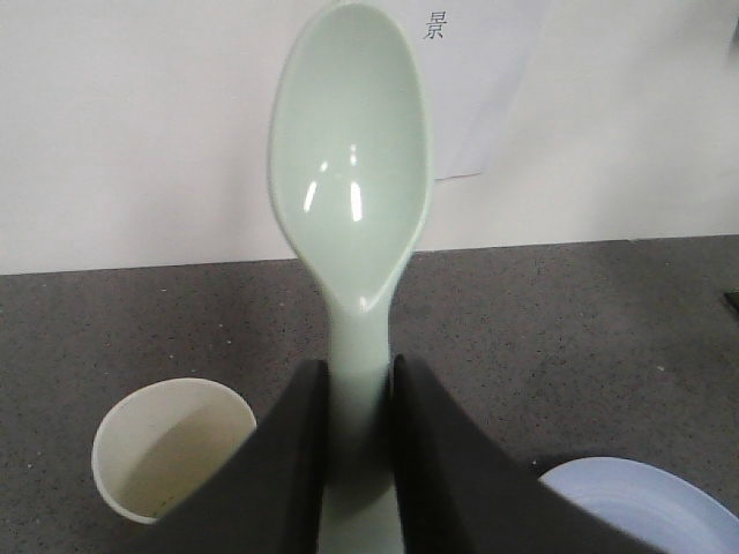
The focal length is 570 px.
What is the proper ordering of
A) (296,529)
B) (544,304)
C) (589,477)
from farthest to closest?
(544,304)
(589,477)
(296,529)

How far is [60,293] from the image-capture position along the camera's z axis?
56.0 cm

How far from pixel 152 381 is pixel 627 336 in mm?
491

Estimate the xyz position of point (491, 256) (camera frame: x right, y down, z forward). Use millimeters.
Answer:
(164, 4, 692)

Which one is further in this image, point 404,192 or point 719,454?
point 719,454

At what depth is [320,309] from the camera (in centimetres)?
59.6

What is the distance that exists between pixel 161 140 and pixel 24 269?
0.204 meters

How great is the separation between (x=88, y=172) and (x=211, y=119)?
12.4 centimetres

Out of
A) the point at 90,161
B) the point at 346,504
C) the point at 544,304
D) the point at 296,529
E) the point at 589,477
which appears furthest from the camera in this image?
the point at 544,304

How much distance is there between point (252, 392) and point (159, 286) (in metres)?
0.160

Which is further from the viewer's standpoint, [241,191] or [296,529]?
[241,191]

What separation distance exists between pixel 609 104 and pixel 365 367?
0.583m

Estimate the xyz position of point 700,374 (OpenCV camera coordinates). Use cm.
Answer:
(36.0, 12.6, 60.0)

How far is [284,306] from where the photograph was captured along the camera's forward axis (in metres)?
0.587

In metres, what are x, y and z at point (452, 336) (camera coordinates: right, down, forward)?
(0.099, 0.086, 0.590)

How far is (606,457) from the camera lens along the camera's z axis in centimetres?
47.4

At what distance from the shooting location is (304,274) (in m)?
0.628

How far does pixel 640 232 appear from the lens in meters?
0.752

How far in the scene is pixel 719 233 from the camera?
793mm

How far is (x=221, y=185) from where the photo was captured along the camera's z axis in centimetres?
56.2

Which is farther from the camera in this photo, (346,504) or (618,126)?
(618,126)

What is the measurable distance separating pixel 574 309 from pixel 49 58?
0.567m

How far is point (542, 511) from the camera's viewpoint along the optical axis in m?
0.066
